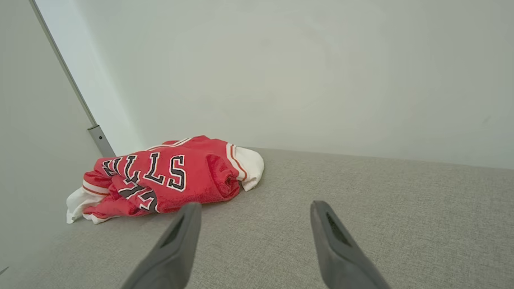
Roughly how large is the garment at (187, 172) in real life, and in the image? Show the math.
Actual span ≈ 32.7 cm
Opposite edges: (69, 196), (262, 158)
Span in the image = sqrt((262 - 69)^2 + (196 - 158)^2) = 197 px
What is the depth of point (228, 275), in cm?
25.3
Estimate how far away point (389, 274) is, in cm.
21.5
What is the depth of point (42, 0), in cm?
88.4
